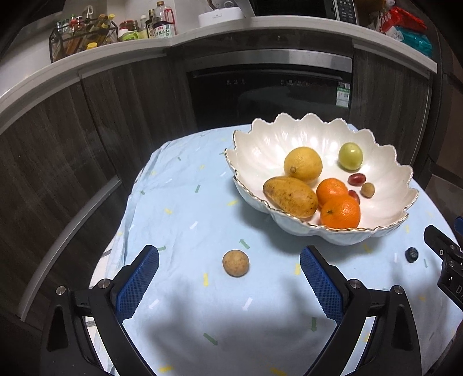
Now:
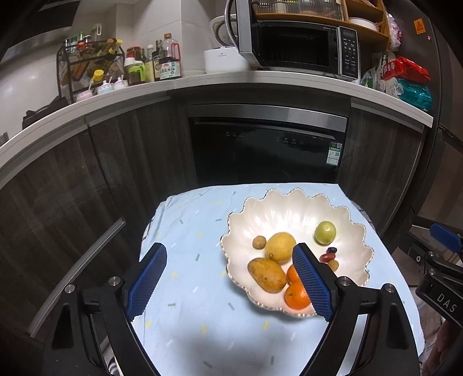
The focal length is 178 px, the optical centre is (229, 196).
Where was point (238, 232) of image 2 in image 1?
[248, 154]
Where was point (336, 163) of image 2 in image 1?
[346, 105]
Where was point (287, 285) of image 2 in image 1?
[318, 209]
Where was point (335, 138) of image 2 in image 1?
[342, 78]
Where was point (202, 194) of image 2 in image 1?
[204, 135]
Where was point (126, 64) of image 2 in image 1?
[119, 35]
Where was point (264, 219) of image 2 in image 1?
[277, 143]
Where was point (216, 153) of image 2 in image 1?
[217, 105]
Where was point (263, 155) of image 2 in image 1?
[268, 101]
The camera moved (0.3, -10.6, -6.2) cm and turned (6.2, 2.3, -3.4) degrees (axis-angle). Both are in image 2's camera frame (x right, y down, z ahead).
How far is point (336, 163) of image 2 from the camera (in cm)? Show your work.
Match in image 1: (346, 105)
Lens distortion: too large to triangulate
Estimated depth ≈ 52.5 cm
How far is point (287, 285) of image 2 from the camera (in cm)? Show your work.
Match in image 1: (318, 209)
Lens distortion: too large to triangulate
Estimated depth ≈ 27.1 cm
